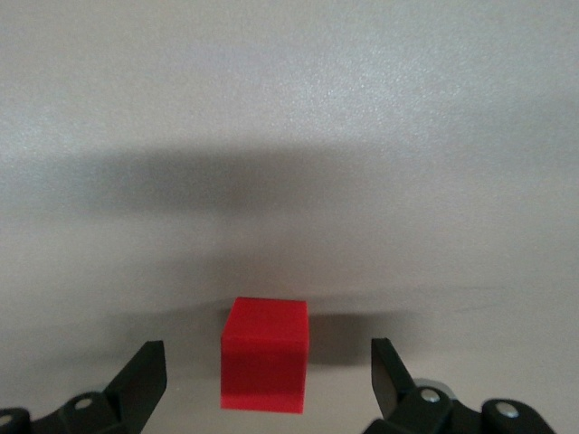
Query: What's the grasp width for the red cube?
a. 3.3 centimetres
b. 5.9 centimetres
Result: a. 3.3 centimetres
Query: Find the depth of the red cube.
a. 13.4 centimetres
b. 86.7 centimetres
c. 25.0 centimetres
d. 46.6 centimetres
Result: a. 13.4 centimetres
